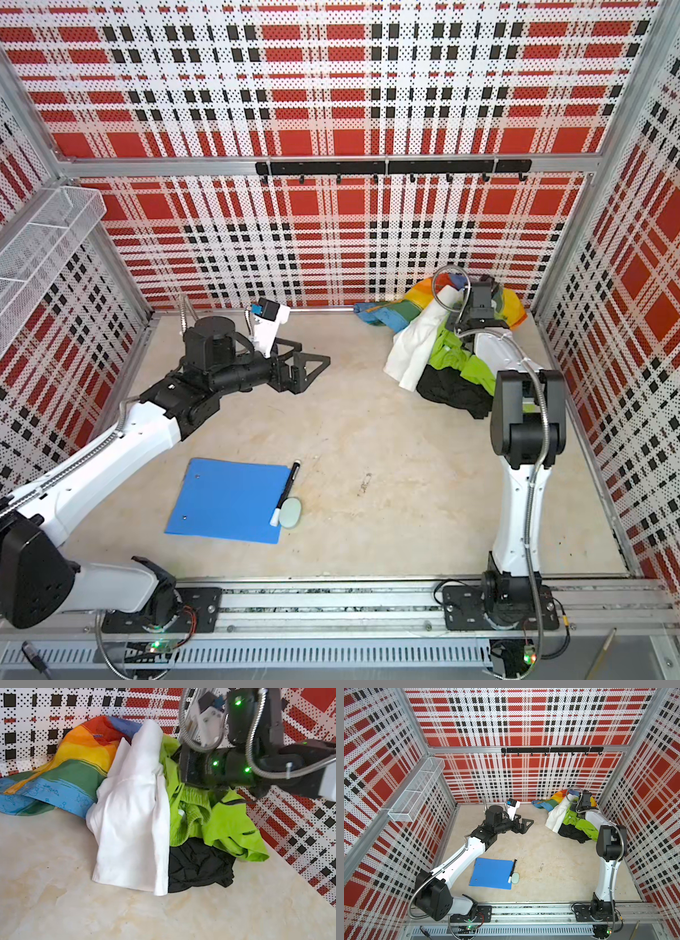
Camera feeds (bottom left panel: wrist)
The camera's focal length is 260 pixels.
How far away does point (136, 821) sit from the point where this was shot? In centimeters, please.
42.0 cm
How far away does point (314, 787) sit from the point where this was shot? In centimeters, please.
31.6 cm
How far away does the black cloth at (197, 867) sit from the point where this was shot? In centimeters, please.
49.9 cm
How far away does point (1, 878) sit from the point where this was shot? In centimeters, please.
38.5 cm
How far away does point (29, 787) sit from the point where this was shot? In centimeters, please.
45.7 cm
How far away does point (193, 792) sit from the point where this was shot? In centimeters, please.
46.0 cm
